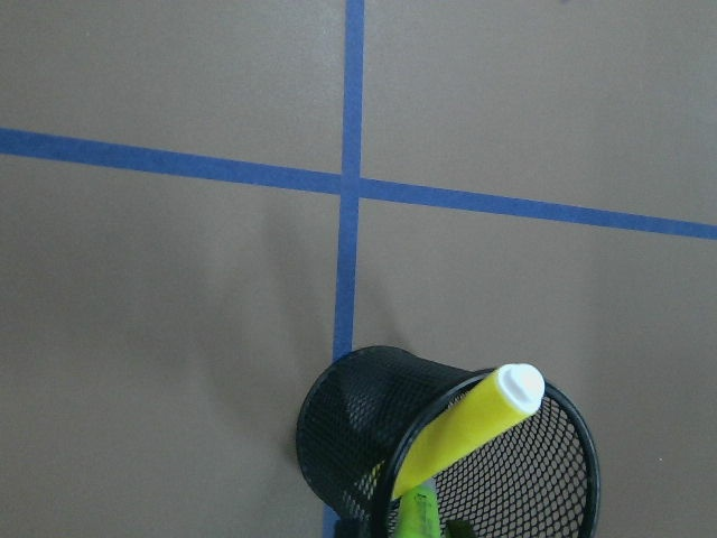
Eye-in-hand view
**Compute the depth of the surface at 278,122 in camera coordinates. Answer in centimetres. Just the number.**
24.2

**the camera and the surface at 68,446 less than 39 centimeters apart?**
yes

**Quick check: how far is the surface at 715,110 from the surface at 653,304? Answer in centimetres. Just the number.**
15.3

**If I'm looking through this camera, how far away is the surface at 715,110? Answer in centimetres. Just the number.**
36.7

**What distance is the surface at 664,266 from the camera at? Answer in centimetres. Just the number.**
34.2

